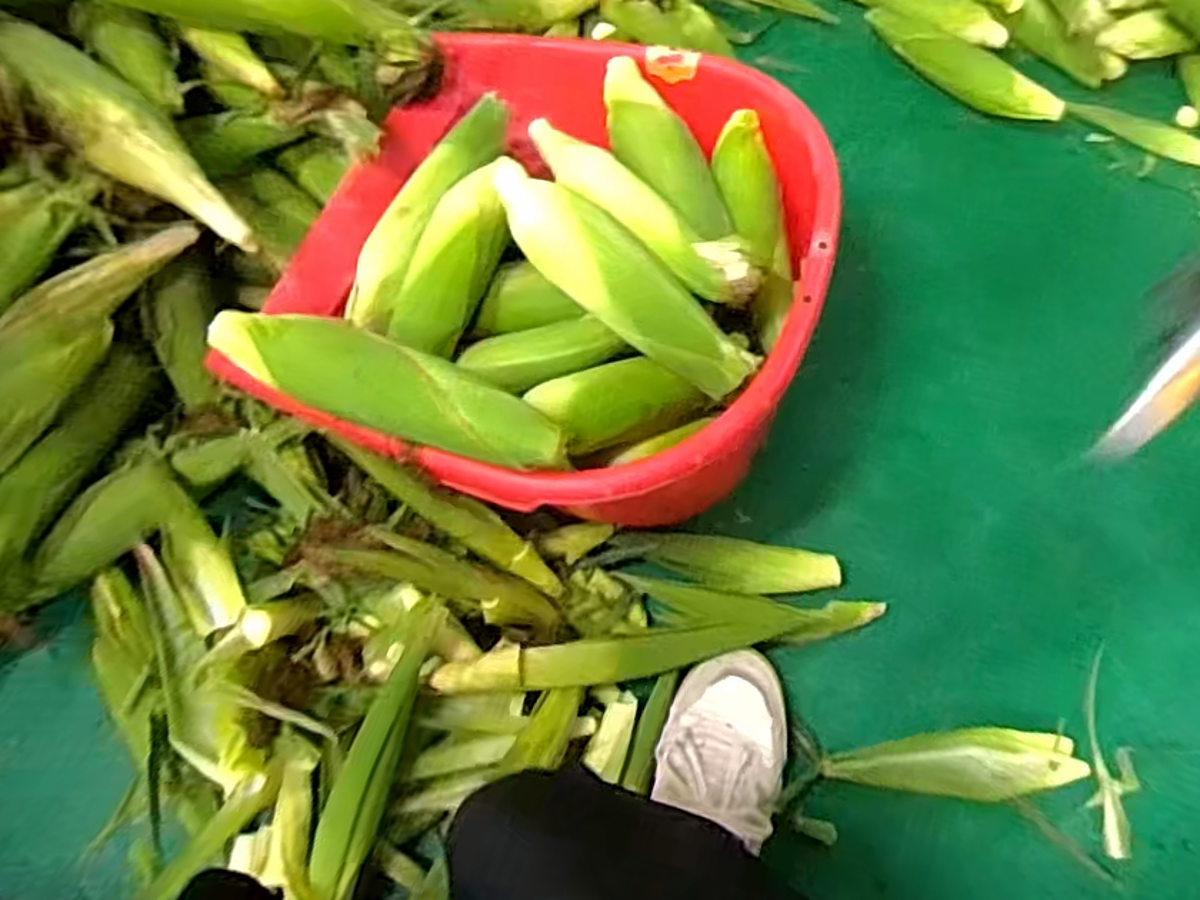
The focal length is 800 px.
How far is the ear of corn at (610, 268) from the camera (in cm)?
63.6
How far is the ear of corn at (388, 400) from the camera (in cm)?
58.0
